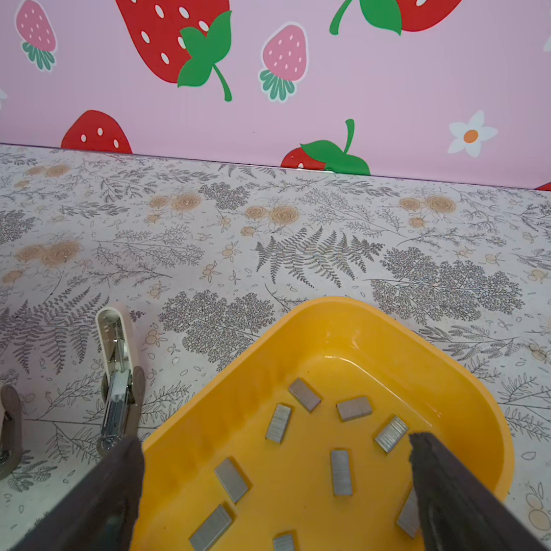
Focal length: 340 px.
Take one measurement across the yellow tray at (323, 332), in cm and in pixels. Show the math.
True size ≈ 21.7 cm
Edge pixels: (151, 435), (510, 435)
Size in pixels = 510 - 151 = 359 px
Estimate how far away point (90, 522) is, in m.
0.069
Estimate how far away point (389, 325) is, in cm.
26.4
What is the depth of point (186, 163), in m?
0.583
